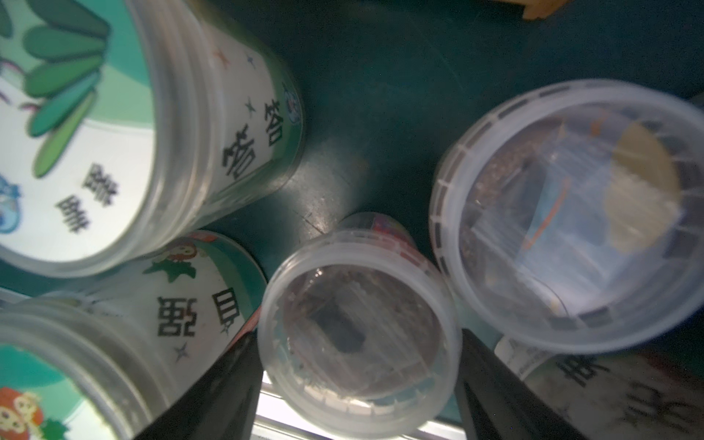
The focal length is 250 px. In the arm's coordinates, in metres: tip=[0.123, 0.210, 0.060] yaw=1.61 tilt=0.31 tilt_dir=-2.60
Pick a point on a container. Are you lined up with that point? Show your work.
Container: pixel (360, 340)
Where the gripper would land: (354, 346)
Gap right in the picture: about 0.004 m
Gap up in the picture: about 0.011 m
Picture right, in the arm's axes = (cos(yaw), sin(yaw)) = (cos(1.61), sin(1.61)) = (-0.039, 0.999)
Picture up, in the arm's axes = (-sin(yaw), cos(yaw)) = (-0.999, -0.039)
Move = gap right * picture right + gap up * picture up = 0.004 * (-0.039, 0.999) + 0.011 * (-0.999, -0.039) = (-0.011, 0.004) m
Goal = tip + move = (0.123, 0.210) + (-0.011, 0.004) = (0.112, 0.214) m
Distance to move = sqrt((-0.011)^2 + 0.004^2) = 0.012 m
Lined up (within 0.02 m)? 0.012 < 0.02, so yes
